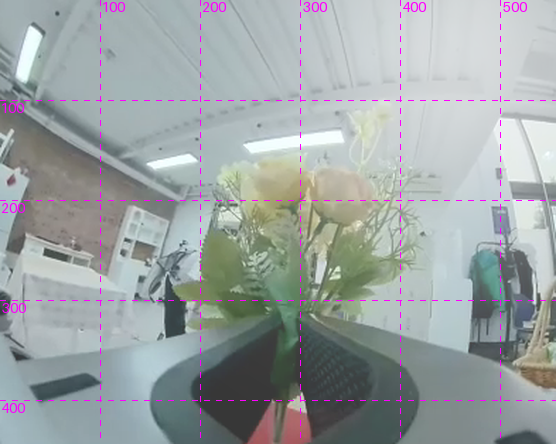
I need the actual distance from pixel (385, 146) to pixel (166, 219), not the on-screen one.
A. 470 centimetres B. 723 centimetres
A.
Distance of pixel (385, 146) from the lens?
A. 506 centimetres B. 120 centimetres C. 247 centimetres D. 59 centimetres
C.
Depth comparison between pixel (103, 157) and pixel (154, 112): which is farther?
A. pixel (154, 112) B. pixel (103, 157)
B.
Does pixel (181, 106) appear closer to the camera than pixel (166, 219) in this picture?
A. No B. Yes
B.
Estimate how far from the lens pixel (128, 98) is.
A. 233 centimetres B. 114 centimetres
A.
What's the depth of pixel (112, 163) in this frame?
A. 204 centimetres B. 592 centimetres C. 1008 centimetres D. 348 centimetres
D.
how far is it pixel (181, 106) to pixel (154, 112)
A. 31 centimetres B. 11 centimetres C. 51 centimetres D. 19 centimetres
C.
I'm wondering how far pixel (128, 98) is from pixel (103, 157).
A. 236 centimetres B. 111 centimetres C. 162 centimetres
C.
